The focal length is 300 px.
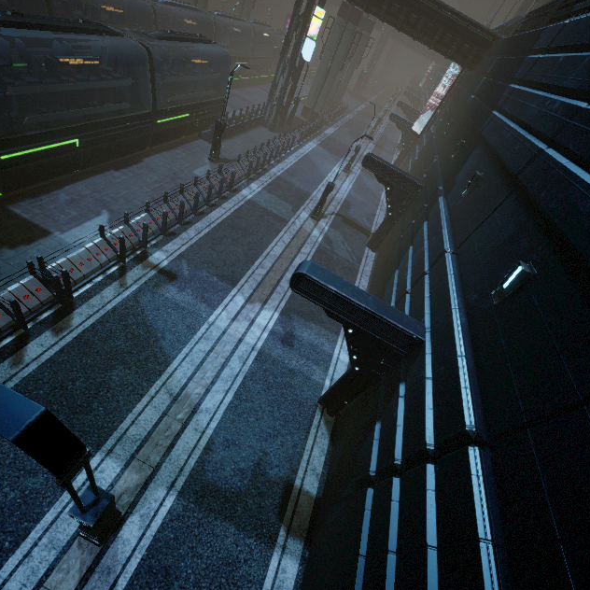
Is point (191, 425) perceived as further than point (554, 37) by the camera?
No

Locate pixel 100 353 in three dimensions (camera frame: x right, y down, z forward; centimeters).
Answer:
(-587, 175, 901)

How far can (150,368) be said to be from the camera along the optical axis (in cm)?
928

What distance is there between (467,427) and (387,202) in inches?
598

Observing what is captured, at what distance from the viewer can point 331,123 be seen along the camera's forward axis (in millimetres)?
37458

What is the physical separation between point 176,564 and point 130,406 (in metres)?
3.89

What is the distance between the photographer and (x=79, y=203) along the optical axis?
12.7 meters

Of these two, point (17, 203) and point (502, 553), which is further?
point (17, 203)

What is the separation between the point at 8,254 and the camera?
9983 mm

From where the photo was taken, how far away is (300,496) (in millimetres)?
8511

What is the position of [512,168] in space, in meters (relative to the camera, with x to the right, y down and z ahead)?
(5.67, -3.31, 7.81)

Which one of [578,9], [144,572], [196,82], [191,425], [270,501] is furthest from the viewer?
[196,82]

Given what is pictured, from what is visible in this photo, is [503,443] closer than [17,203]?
Yes

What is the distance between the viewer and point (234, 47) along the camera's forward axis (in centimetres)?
3502

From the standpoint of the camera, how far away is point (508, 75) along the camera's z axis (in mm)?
12488

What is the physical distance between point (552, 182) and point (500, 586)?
21.9 feet

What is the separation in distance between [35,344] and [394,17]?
90.3 ft

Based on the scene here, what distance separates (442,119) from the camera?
23900mm

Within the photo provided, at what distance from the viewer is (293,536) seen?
308 inches

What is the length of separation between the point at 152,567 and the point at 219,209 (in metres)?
14.4

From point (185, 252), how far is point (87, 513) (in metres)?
9.98

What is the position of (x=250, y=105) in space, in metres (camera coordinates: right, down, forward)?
(-5.00, -21.42, 33.65)

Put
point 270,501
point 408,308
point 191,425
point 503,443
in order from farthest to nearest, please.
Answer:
point 408,308, point 191,425, point 270,501, point 503,443
